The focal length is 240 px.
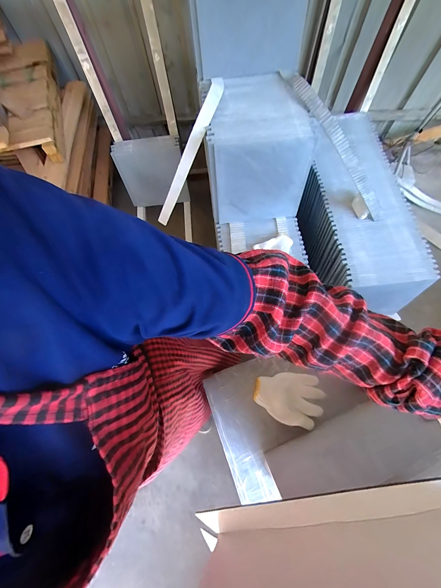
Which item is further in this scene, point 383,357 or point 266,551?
point 266,551

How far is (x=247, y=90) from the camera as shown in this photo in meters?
0.733

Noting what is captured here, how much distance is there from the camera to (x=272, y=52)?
0.817 metres

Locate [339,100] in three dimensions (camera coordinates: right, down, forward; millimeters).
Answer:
(650, -1057, 1334)

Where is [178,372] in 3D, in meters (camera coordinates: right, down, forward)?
(-0.080, 0.149, 0.463)

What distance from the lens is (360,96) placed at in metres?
1.084

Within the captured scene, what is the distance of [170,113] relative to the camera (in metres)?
1.032

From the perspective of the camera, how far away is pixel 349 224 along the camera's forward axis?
0.938 meters

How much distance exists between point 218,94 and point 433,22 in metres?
1.209

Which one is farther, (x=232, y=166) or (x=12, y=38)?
(x=12, y=38)

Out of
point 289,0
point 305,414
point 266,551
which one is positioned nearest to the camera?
point 266,551

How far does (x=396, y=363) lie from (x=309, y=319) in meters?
0.085

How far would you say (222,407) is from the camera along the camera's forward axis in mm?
612

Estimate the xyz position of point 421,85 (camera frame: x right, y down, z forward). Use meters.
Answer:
(1.065, -1.101, 1.292)

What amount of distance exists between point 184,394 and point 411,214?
1.058 m

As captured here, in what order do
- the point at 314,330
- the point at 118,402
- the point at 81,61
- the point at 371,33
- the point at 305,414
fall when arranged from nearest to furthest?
the point at 118,402 < the point at 314,330 < the point at 305,414 < the point at 81,61 < the point at 371,33

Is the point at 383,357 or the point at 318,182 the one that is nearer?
the point at 383,357

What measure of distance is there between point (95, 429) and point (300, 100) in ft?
3.030

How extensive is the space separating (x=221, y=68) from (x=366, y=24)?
32.70 inches

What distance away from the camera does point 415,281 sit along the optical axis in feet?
2.778

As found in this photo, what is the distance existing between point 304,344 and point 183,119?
1612 millimetres

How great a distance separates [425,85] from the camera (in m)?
1.288

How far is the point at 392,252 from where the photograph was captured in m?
0.893
